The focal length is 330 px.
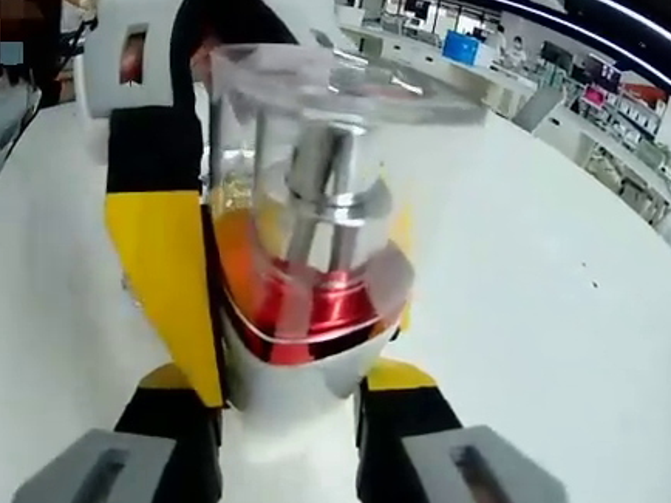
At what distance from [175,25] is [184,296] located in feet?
0.245

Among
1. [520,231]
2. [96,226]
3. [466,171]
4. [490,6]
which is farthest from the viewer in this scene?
[490,6]

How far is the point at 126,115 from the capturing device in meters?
0.064

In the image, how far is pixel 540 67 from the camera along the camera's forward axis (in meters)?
3.940

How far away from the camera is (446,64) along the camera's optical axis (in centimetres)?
218.9

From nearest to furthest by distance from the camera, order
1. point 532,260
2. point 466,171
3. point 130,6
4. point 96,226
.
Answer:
point 130,6 → point 96,226 → point 532,260 → point 466,171

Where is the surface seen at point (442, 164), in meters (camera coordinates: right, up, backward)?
(0.159, 0.121, -0.444)

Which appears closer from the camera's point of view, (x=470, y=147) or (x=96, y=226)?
(x=96, y=226)

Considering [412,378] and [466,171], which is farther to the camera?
[466,171]

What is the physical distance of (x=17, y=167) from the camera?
24.6 cm

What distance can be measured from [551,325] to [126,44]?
33.7 cm

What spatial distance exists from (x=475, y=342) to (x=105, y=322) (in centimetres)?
25.3

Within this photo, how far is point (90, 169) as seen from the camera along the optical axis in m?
0.277

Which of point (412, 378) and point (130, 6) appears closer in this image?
point (130, 6)

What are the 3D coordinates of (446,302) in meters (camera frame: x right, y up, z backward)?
(0.087, -0.041, -0.245)

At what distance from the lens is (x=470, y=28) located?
4.385 m

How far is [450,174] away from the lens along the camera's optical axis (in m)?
0.426

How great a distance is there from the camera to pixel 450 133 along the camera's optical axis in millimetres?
569

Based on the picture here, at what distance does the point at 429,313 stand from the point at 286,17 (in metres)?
0.209

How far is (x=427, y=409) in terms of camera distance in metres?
0.083

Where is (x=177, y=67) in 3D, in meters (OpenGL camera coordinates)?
(-0.041, 0.049, -0.069)

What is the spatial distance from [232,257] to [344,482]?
0.139 m

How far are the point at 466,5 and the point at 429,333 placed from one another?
6234 mm
